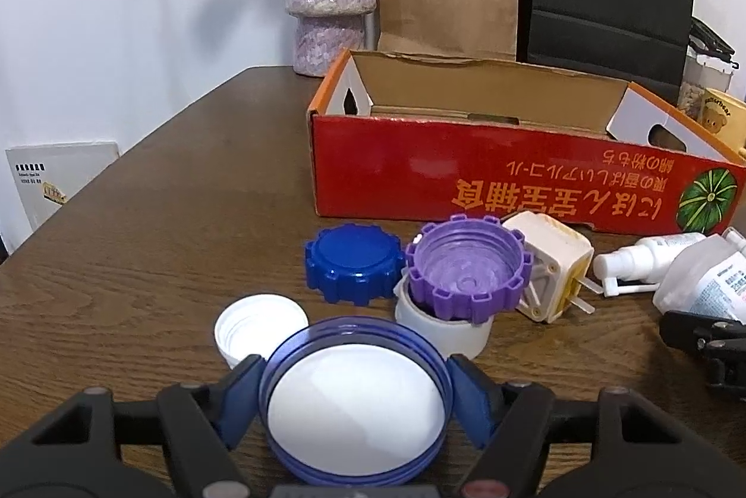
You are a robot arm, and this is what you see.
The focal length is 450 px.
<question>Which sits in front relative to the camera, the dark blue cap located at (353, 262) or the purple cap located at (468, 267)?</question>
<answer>purple cap</answer>
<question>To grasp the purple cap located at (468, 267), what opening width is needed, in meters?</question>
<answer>0.053</answer>
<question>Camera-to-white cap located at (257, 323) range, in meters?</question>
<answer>0.192</answer>
